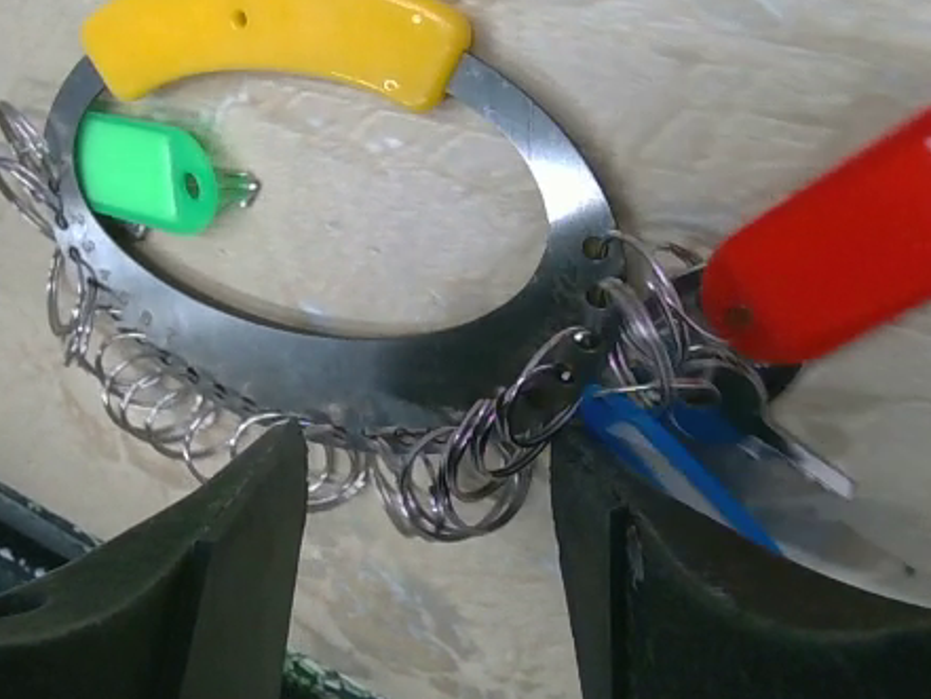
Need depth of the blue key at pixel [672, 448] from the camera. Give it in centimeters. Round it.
around 14 centimeters
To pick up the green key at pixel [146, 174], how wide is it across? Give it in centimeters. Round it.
around 2 centimeters
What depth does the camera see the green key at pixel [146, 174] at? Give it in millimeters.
around 163 millimeters
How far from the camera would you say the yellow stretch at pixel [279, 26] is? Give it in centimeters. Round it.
around 14 centimeters
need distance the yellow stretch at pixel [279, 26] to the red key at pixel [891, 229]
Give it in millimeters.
around 97 millimeters
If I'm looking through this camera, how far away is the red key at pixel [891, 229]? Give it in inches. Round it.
around 4 inches
